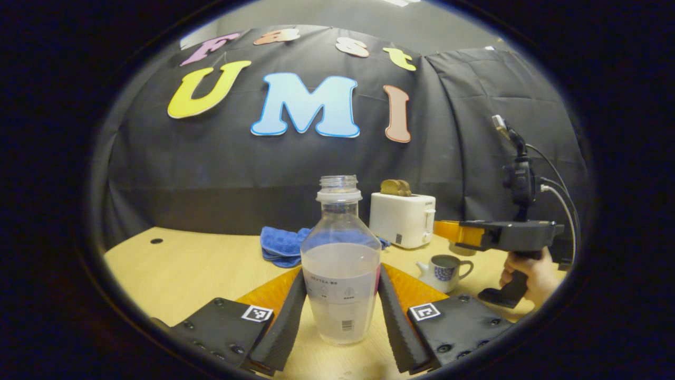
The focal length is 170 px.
- What distance is the surface at column 227, row 164 from the camera at? (Unit: cm) Format: JSON
- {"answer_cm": 45.4}
- What's the depth of the surface at column 319, row 97 in this frame? (Unit: cm) Format: JSON
- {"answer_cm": 48.6}
- What depth would a depth sensor at the camera report for the surface at column 229, row 157? (Unit: cm) Format: JSON
- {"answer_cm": 45.3}
- Which one's nearer, the surface at column 276, row 82 or the surface at column 454, row 191? Format: JSON
- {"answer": "surface at column 276, row 82"}
- How far does the surface at column 227, row 164 sit from the surface at column 328, row 159? (Unit: cm) Format: JSON
- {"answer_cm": 33.2}
- Is the surface at column 328, row 159 or is the surface at column 242, row 266 the farther one from the camera? Format: JSON
- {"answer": "surface at column 328, row 159"}
